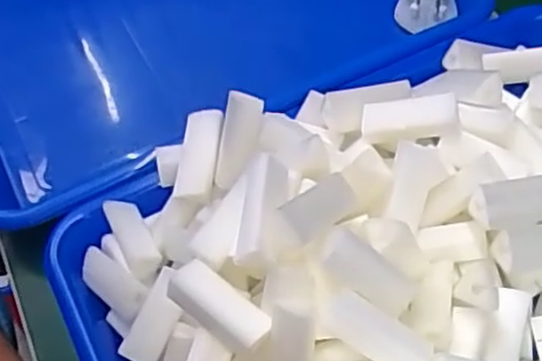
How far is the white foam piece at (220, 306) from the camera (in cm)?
29.0
